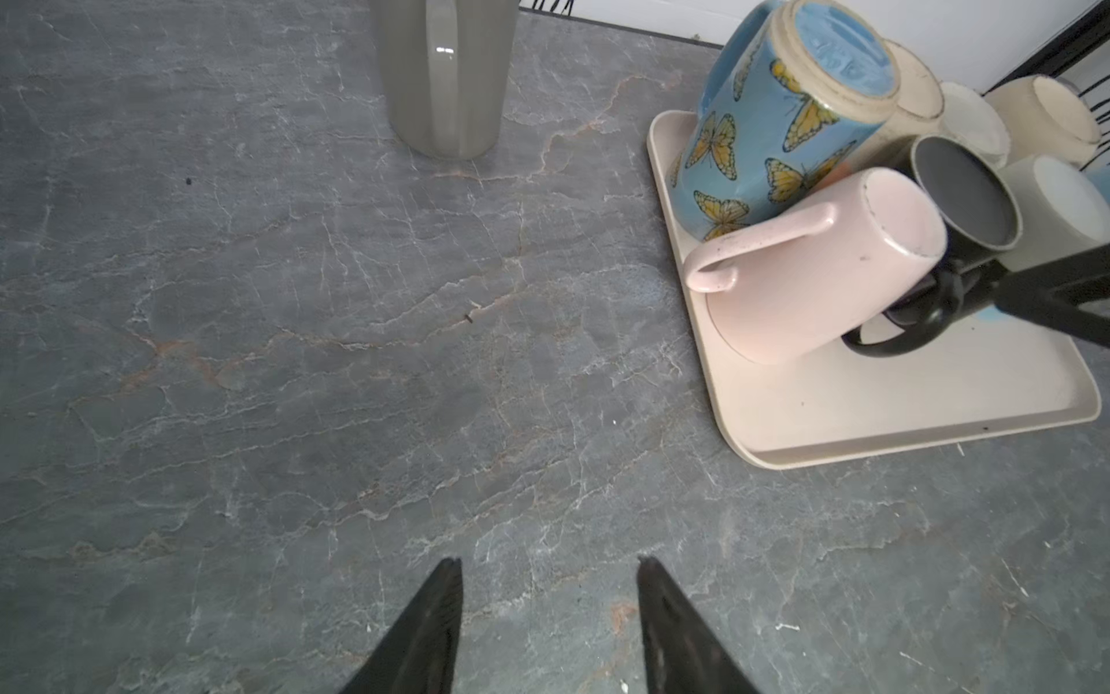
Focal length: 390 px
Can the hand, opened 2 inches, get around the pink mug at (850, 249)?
no
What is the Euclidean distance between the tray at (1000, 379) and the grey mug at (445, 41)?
18.6 inches
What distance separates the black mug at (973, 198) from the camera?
8.9 inches
